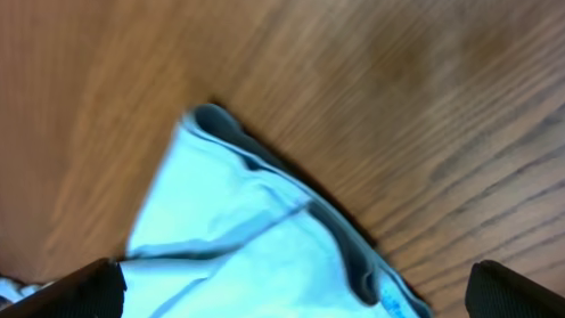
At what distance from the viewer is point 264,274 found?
0.759 ft

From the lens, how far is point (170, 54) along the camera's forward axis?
0.190m

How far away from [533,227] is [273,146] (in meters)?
0.119

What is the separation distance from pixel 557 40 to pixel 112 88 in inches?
8.83

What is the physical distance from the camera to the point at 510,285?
7.7 cm

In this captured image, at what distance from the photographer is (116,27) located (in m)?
0.199

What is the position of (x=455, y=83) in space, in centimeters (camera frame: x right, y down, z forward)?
(6.3, -2.7, 13.0)

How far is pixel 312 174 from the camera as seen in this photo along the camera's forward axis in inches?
7.32

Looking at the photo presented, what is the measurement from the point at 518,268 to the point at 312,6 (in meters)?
0.141

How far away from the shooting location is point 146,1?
0.589 feet

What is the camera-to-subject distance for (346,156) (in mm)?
170

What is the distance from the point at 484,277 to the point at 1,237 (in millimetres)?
605

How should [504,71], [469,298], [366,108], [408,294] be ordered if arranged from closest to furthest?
[469,298] → [504,71] → [366,108] → [408,294]

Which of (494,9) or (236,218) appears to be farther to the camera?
(236,218)

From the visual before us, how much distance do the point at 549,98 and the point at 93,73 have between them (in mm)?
236

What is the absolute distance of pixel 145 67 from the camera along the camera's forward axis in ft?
0.669

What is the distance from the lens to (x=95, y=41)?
8.39 inches

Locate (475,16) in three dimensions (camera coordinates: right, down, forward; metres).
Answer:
(0.063, -0.047, 0.116)

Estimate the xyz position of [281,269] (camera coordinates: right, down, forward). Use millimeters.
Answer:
(0, 66, 223)

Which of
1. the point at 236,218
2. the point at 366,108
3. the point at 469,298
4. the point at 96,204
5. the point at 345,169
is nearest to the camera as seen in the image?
the point at 469,298

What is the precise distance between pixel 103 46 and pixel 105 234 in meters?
0.197

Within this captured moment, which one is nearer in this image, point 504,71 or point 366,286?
point 504,71

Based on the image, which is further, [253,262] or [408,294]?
[253,262]
